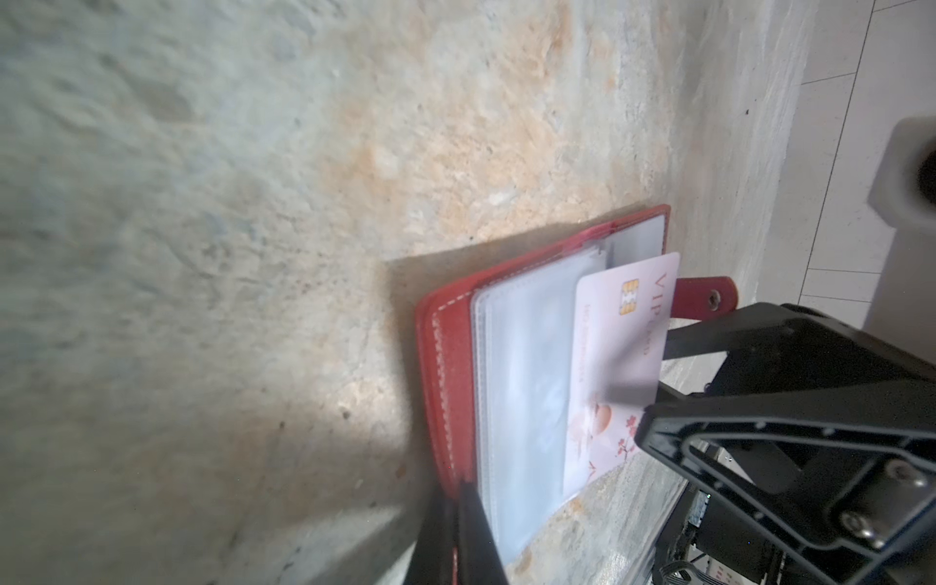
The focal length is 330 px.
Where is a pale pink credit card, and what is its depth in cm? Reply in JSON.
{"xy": [618, 355], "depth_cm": 12.8}
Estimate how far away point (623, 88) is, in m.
0.124
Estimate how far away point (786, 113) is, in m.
0.392
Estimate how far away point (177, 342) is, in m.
0.048
